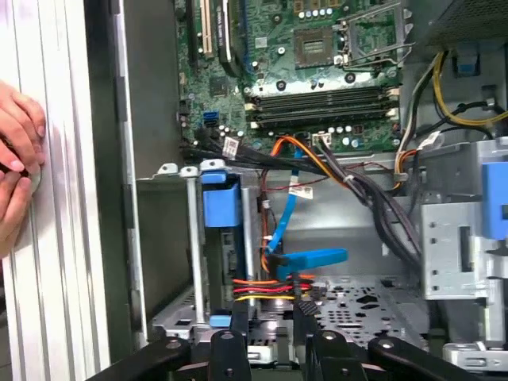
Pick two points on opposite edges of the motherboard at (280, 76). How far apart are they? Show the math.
Actual size ≈ 24.6 cm
Edge pixels: (179, 76), (400, 76)
Apparent size = 400 − 179 = 221 px
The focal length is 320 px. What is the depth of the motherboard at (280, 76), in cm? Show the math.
Distance from the camera = focal length × actual size / apparent size = 320 × 24.6 / 221 = 35.6 cm
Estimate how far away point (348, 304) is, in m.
0.304
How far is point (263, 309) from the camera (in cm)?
27.5
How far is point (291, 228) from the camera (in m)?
0.375
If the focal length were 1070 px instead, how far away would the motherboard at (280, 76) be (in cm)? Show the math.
Distance from the camera = focal length × actual size / apparent size = 1070 × 24.6 / 221 = 119.1 cm
